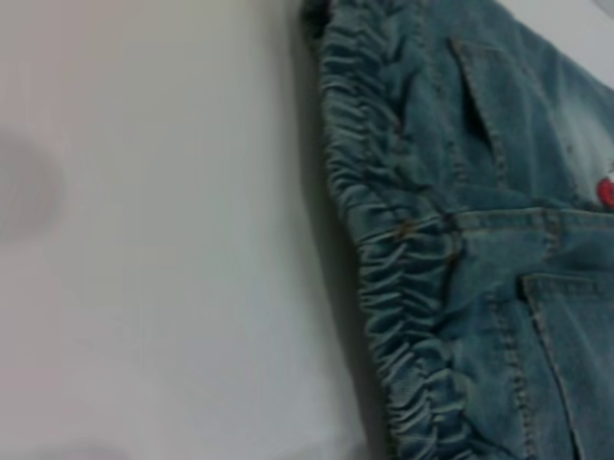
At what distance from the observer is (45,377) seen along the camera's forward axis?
0.153m

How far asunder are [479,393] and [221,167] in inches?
5.72

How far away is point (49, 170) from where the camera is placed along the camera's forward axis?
170 millimetres

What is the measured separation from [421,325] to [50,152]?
0.153 metres

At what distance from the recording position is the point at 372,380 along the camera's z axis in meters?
0.236

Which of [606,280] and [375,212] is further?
[606,280]

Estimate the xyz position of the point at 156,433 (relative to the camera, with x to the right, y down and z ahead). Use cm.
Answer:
(-4.1, 5.7, 16.8)

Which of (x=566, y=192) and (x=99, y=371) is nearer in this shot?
(x=99, y=371)

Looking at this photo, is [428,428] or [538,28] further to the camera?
[538,28]

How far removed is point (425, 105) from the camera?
29.8 cm

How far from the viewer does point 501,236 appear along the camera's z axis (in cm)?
29.3

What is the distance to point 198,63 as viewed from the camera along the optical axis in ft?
0.738

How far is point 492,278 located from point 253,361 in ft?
0.472

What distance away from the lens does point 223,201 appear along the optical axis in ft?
0.697

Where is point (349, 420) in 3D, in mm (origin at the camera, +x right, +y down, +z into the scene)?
(19, 71, 221)

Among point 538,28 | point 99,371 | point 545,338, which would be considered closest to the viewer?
point 99,371

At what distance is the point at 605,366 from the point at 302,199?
0.225 meters

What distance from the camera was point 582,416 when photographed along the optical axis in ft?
1.005

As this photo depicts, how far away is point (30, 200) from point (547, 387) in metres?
0.251

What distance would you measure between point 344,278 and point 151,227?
0.293 ft

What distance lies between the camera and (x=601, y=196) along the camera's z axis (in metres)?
0.470

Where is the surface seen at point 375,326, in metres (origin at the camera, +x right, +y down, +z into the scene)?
(0.029, 0.036, 0.226)

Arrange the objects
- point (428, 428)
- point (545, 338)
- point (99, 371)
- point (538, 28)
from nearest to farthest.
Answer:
1. point (99, 371)
2. point (428, 428)
3. point (545, 338)
4. point (538, 28)
